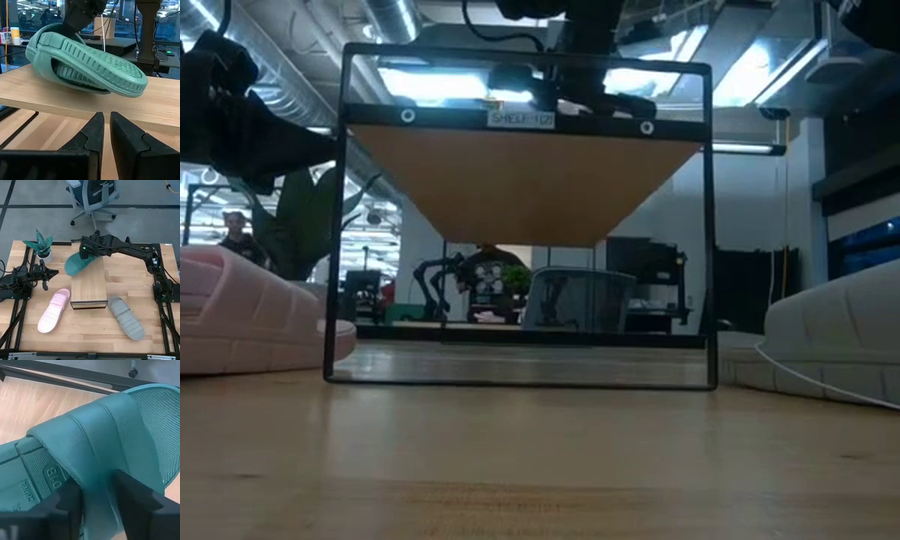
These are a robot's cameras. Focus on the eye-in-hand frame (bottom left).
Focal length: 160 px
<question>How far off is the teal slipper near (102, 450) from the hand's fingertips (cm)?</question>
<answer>2.6 cm</answer>
